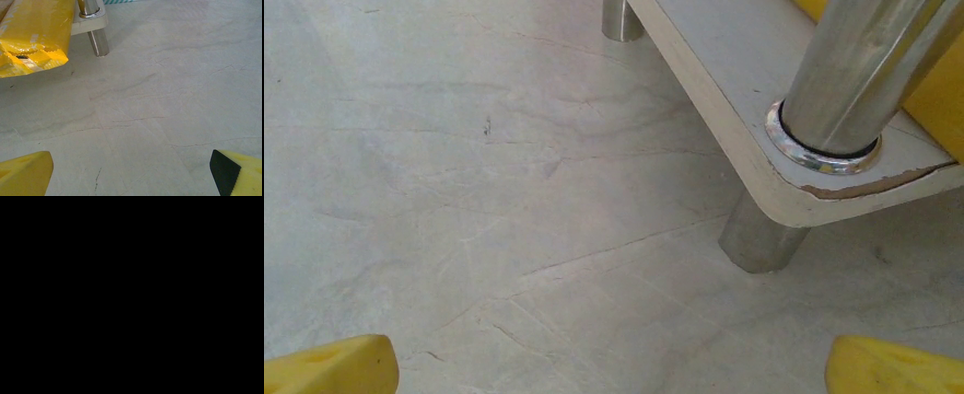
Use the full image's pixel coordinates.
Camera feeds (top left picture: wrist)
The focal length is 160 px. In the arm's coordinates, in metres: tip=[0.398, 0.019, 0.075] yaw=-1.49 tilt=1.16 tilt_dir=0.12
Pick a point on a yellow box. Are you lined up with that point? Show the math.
Yellow box: at (35, 32)
Spot straight below the gripper: (138, 183)
Gap right in the picture ≈ -0.085 m
Gap up in the picture ≈ 0.106 m
Picture right, in the arm's axes = (cos(yaw), sin(yaw)) = (cos(-1.49), sin(-1.49)) = (0.081, -0.997)
Picture up, in the arm's axes = (-sin(yaw), cos(yaw)) = (0.997, 0.081)
Move = gap right × picture right + gap up × picture up = -0.085 × (0.081, -0.997) + 0.106 × (0.997, 0.081) = (0.099, 0.093) m
Target = tip + move = (0.398, 0.019) + (0.099, 0.093) = (0.497, 0.112) m
Length of the move = √(0.099² + 0.093²) = 0.136 m
Lined up (within 0.02 m)? 0.136 ≥ 0.02, so no
